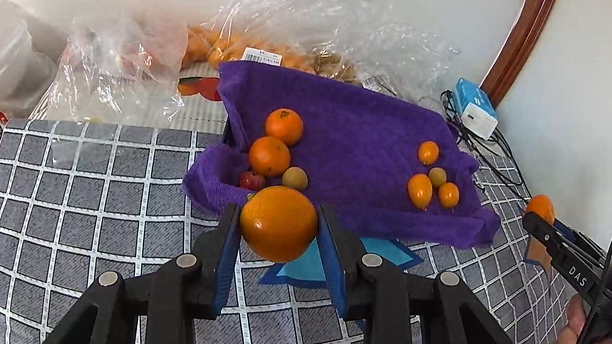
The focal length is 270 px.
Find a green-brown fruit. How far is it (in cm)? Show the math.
Position in the image: (295, 178)
Edge pixels: (283, 174), (308, 182)
Span in pixels = √((308 - 283)² + (182 - 174)²) = 26 px
Real span ≈ 2.5 cm
Depth = focal length × real span / span in pixels = 270 × 2.5 / 26 = 26.0 cm
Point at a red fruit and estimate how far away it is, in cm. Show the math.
Position in the image: (251, 180)
Edge pixels: (239, 178), (265, 184)
Span in pixels = √((265 - 239)² + (184 - 178)²) = 27 px
Real span ≈ 2.4 cm
Depth = focal length × real span / span in pixels = 270 × 2.4 / 27 = 24.0 cm
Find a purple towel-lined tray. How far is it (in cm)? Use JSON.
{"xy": [360, 120], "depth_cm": 36.8}
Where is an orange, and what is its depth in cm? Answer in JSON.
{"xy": [278, 223], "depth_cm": 10.0}
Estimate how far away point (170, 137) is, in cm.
26.4
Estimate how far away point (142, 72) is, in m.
0.275
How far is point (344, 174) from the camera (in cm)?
28.9
